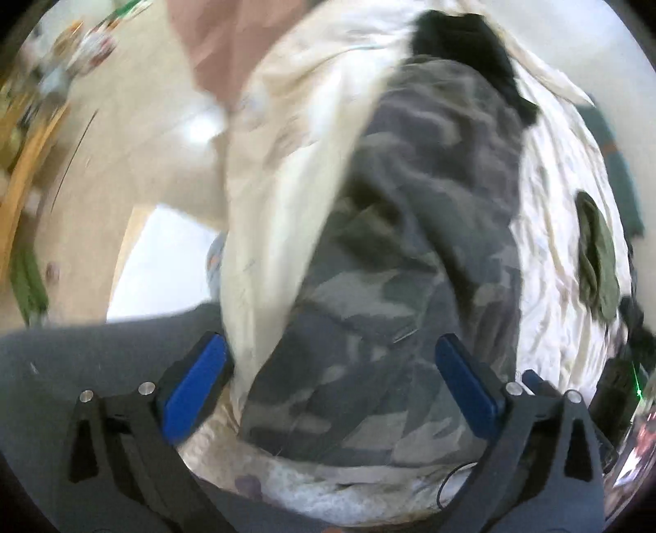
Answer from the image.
Depth reading at the point at 445,236? Give it in inches. Leave out the unit. Answer: 8.6
Of the point at 534,254 and the point at 466,397, which sits deeper in the scene? Answer: point at 534,254
How do the point at 376,56 and the point at 531,156 compare, which is closer to the camera? Answer: point at 376,56
From where this photo was taken, how far away is the point at 526,219? Give it in inches. Leave out the unit. Answer: 13.6
The point at 151,418 — depth? Give it in inches. Leave out the unit. Answer: 1.8
For the log: distance between the point at 531,156 and the point at 151,418? Give it in inches. Leave out the unit. Answer: 28.1
